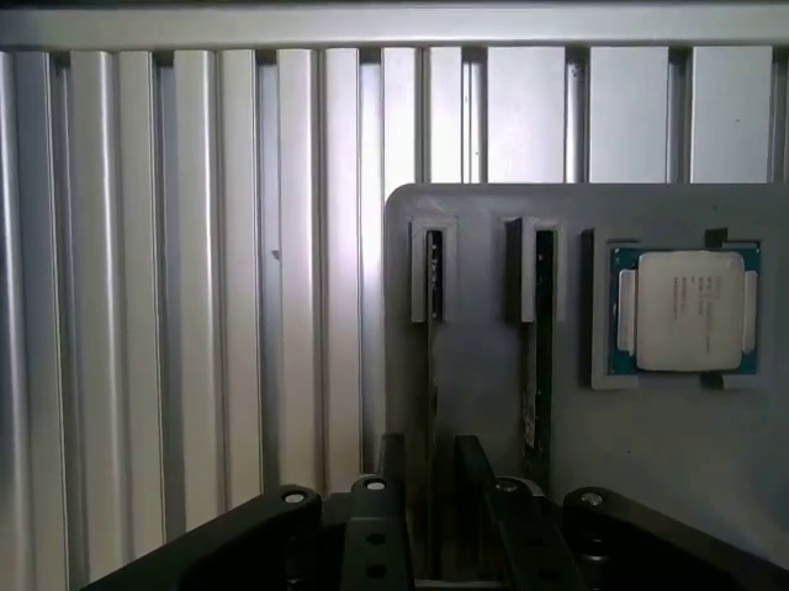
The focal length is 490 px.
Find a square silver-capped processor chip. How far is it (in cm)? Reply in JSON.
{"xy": [692, 289], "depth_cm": 16.7}
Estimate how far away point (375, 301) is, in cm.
19.0
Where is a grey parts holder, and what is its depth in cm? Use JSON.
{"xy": [686, 446], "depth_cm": 18.4}
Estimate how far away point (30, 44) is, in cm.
18.6
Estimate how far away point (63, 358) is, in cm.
19.1
